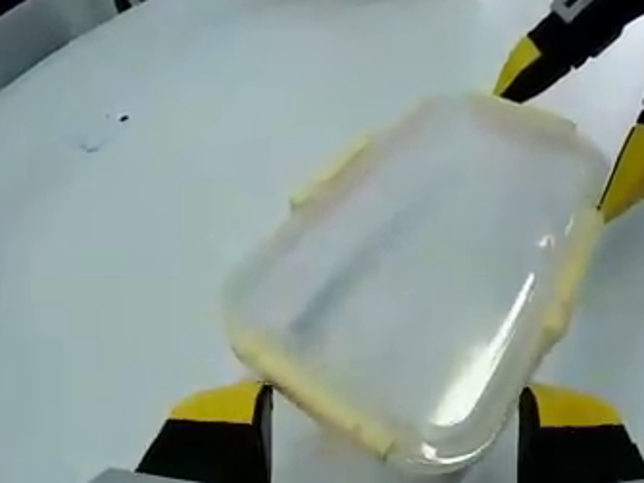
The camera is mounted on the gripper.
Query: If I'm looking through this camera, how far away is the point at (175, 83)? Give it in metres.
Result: Looks like 0.43m.
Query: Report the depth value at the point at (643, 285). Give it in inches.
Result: I'd estimate 7in.
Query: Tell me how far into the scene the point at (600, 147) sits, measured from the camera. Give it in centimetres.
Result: It's 26cm away.
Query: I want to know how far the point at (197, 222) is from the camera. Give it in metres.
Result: 0.27m.
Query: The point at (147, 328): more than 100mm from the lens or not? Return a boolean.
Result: True
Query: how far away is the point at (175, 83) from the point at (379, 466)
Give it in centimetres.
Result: approx 44cm
